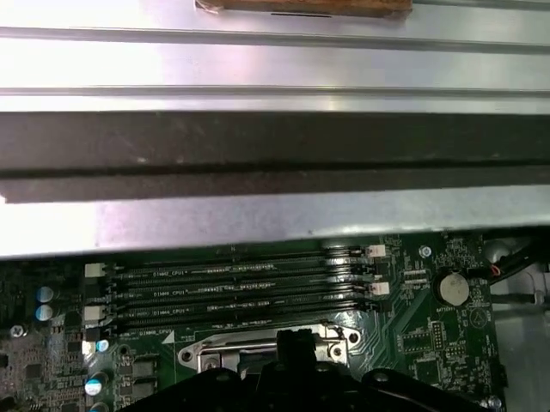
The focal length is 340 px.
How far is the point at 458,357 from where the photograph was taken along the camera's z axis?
0.685ft

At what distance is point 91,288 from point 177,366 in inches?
2.40

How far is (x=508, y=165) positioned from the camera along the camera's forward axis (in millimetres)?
55

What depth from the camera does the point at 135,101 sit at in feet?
0.73

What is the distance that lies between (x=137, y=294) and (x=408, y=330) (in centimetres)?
15.9

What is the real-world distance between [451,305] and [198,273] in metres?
0.16

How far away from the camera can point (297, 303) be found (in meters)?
0.19

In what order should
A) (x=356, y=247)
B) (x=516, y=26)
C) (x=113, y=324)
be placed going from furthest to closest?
1. (x=516, y=26)
2. (x=356, y=247)
3. (x=113, y=324)

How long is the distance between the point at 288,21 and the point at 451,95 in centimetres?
13.7

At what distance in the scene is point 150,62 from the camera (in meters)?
0.22

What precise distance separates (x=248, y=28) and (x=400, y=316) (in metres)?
0.22

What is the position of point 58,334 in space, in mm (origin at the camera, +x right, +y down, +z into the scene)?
(-111, 64, 174)

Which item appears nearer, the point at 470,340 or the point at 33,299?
the point at 33,299

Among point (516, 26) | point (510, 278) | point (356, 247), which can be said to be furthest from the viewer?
point (516, 26)

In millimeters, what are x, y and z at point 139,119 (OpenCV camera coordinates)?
(-18, -12, 45)

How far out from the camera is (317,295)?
0.644 ft

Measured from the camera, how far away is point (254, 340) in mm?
187

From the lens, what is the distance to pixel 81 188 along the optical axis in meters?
0.04

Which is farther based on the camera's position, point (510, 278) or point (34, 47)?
point (510, 278)

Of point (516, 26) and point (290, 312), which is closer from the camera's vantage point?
point (290, 312)

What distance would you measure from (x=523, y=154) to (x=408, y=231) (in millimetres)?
24

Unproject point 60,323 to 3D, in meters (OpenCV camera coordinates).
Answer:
(-0.111, 0.058, 0.175)

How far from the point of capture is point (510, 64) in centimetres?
27.2
